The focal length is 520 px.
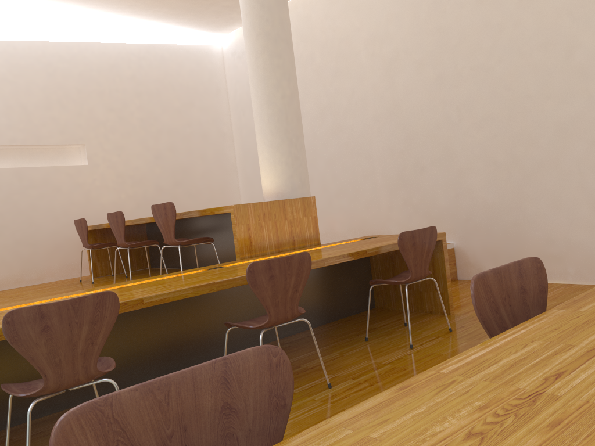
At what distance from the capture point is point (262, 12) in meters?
4.39

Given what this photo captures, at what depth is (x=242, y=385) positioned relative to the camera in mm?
831

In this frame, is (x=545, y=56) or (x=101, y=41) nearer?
(x=545, y=56)

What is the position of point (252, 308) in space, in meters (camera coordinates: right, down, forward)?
(-0.31, 0.58, 3.52)

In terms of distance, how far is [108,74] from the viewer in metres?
6.73

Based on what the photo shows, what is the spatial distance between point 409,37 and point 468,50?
71 cm

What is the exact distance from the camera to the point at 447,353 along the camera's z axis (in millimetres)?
2886

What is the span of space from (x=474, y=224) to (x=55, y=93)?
201 inches

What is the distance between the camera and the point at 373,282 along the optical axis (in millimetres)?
3317

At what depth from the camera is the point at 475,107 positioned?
4.82 meters

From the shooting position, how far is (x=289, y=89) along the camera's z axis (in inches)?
175

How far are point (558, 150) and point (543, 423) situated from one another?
4.17m

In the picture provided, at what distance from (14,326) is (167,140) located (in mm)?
5772

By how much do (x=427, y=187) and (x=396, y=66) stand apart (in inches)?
52.2

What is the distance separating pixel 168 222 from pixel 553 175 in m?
3.19

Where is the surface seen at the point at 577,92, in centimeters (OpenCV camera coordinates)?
(224, -105, 413)

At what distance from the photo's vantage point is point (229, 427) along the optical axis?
0.81 meters

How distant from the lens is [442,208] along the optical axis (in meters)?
5.21

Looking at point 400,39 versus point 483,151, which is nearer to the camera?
point 483,151

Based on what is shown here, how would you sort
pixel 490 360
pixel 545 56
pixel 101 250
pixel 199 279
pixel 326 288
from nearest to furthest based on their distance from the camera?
pixel 490 360 → pixel 199 279 → pixel 326 288 → pixel 545 56 → pixel 101 250

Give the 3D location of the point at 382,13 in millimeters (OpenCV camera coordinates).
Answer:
(910, -2245, 5507)

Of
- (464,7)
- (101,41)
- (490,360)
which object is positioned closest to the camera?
(490,360)

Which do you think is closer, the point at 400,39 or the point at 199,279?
the point at 199,279
